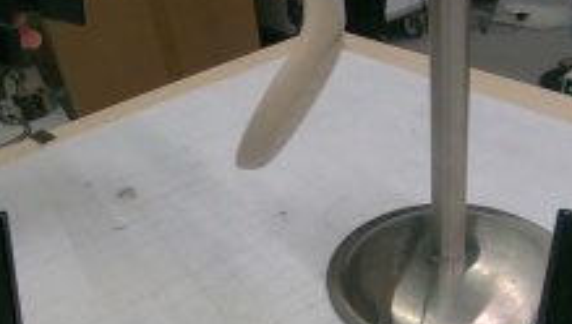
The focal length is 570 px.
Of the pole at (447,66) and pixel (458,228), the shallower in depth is the pole at (447,66).
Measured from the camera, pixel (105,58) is 201 cm away.
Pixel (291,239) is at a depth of 41 cm.
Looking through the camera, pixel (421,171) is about 47 cm away.
